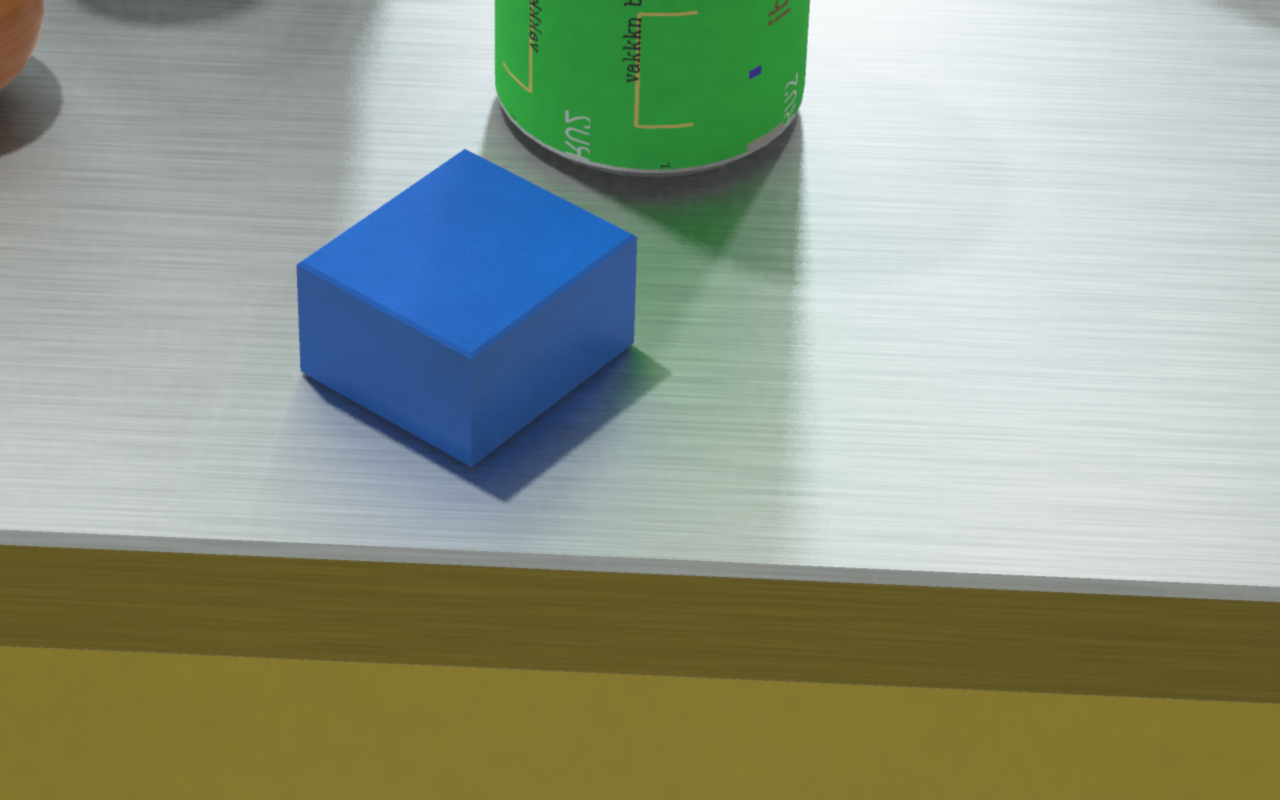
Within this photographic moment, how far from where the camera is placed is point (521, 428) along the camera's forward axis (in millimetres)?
773

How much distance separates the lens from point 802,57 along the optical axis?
0.84 meters

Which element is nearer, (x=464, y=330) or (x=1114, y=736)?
(x=464, y=330)

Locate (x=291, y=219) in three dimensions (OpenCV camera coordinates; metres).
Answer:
(-0.071, -0.037, 0.824)

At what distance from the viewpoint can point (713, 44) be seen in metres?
0.81

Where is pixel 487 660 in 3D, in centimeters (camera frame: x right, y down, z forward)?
(-2.9, 4.9, 76.3)

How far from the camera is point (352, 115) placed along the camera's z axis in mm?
852

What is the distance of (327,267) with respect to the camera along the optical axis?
0.77 meters

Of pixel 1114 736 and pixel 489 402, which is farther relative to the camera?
pixel 1114 736

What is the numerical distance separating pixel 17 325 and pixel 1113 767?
3.798 ft

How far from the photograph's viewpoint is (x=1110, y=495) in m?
0.76

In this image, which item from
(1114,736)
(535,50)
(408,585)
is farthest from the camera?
(1114,736)

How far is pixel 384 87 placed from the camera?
2.821 feet

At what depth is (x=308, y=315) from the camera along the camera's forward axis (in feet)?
2.54

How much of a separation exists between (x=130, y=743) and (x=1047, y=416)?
115.4 cm

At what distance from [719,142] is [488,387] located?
100mm
